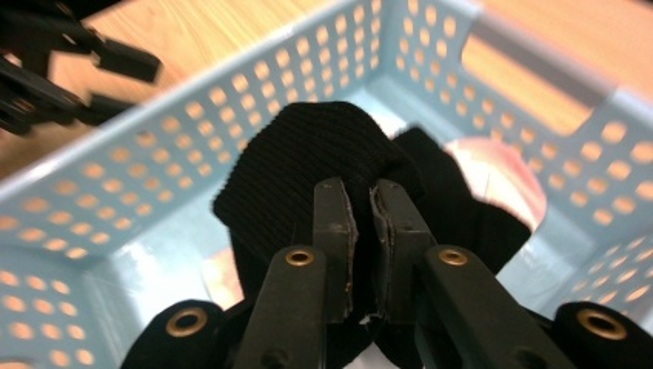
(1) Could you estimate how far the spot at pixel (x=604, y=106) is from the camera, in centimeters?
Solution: roughly 16.0cm
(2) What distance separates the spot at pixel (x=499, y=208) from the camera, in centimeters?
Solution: roughly 16.1cm
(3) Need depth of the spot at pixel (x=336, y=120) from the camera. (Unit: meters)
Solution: roughly 0.128m
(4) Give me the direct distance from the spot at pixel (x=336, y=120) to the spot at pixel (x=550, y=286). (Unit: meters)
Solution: roughly 0.167m
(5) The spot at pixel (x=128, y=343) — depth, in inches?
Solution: roughly 7.7in
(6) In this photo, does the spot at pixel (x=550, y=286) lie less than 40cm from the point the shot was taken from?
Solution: yes
